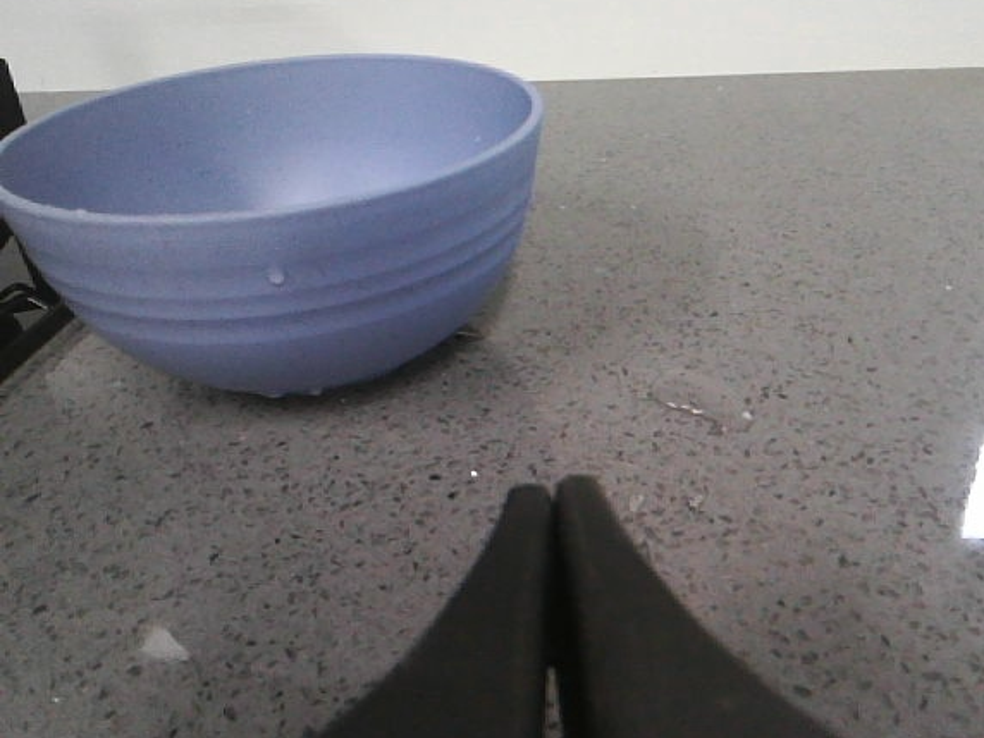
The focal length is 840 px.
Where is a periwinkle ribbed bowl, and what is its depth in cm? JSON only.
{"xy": [277, 222], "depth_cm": 17.9}
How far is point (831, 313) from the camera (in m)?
0.279
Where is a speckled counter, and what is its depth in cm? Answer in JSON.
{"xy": [790, 264], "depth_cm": 31.2}
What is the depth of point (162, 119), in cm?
28.7
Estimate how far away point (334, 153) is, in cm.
31.6
